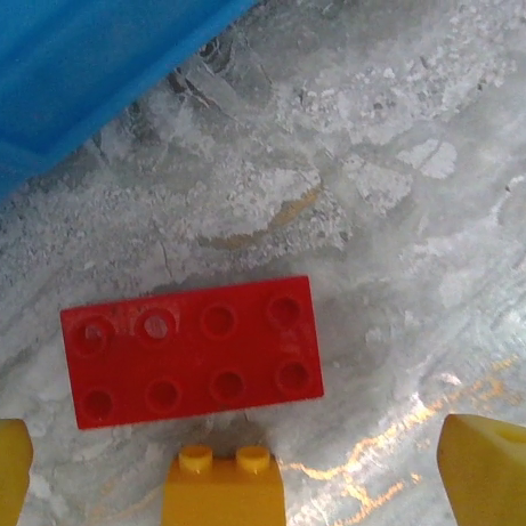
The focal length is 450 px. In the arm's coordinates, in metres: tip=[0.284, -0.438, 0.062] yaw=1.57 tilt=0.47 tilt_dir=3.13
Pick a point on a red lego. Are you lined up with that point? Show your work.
Red lego: pixel (209, 350)
Where the gripper would land: (231, 416)
Gap right in the picture ≈ -0.005 m
Gap up in the picture ≈ 0.017 m
Picture right, in the arm's axes = (cos(yaw), sin(yaw)) = (cos(1.57), sin(1.57)) = (0.001, 1.000)
Picture up, in the arm's axes = (-sin(yaw), cos(yaw)) = (-1.000, 0.001)
Move = gap right * picture right + gap up * picture up = -0.005 * (0.001, 1.000) + 0.017 * (-1.000, 0.001) = (-0.017, -0.005) m
New position = tip + move = (0.284, -0.438) + (-0.017, -0.005) = (0.267, -0.443) m
Length of the move = sqrt((-0.017)^2 + (-0.005)^2) = 0.018 m
Lined up (within 0.02 m)? 0.018 < 0.02, so yes
